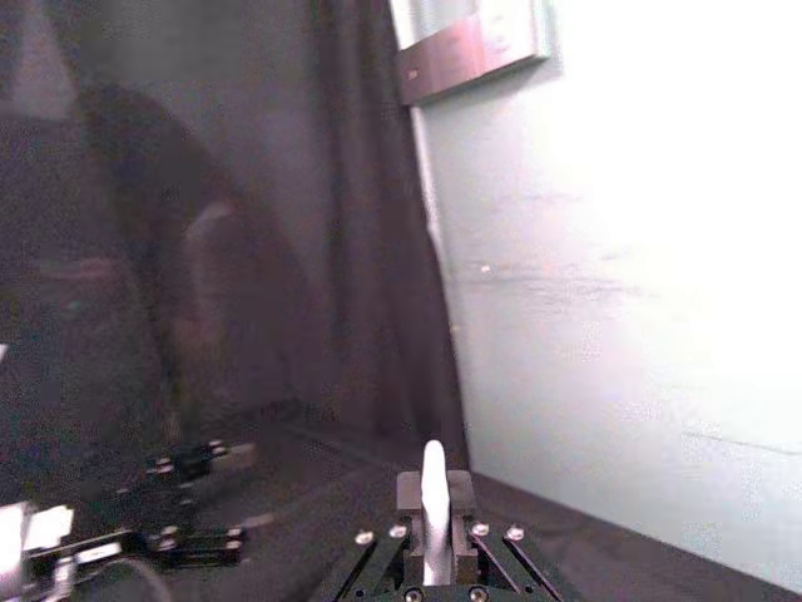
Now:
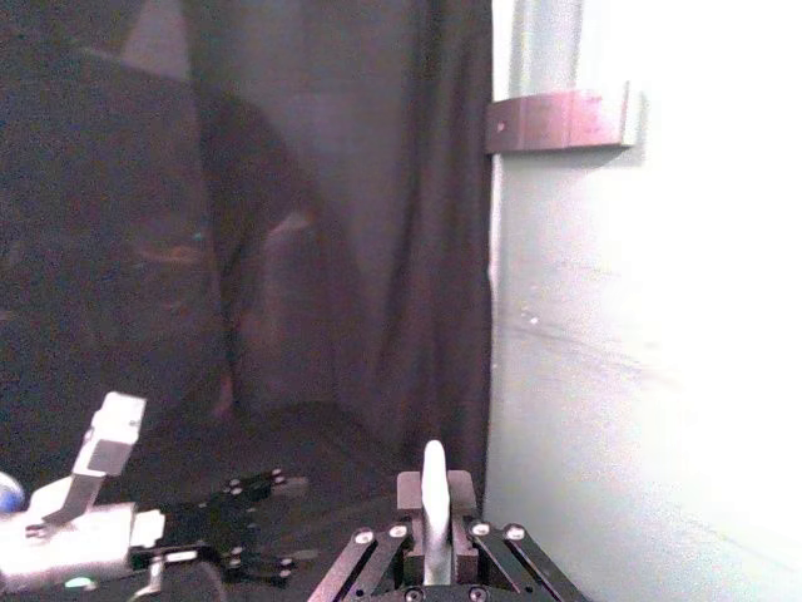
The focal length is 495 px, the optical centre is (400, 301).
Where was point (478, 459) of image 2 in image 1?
[455, 430]
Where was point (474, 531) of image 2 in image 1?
on the gripper
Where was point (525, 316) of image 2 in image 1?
[476, 266]
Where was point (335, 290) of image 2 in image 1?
[271, 276]
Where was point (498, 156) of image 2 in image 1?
[416, 107]
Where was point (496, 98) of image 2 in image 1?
[403, 45]
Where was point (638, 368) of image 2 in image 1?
[600, 286]
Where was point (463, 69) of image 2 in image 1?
[362, 23]
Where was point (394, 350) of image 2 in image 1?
[347, 331]
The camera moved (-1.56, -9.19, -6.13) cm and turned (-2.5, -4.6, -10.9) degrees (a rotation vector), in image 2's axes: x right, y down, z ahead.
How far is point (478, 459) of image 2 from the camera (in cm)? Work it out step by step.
Same point in image 1: (455, 430)
Lens distortion: small
With the camera's turn undone = (455, 430) rotated by (2.5, 4.6, 10.9) degrees = (471, 420)
Parallax in y = 420 − 459 = -39 px
Pixels from centre = 420 − 301 = 119 px
Depth = (focal length × move down − pixels from centre × move ahead) / parallax = (495 × (-9.19) − 119 × (-6.13)) / (-39) = (-4549.05 − (-729.47)) / (-39) = -3819.58 / (-39) = 97.9 cm
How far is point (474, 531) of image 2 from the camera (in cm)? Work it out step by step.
Same point in image 1: it moves with the camera, so can't triangulate
Estimated depth ≈ 13.3 cm
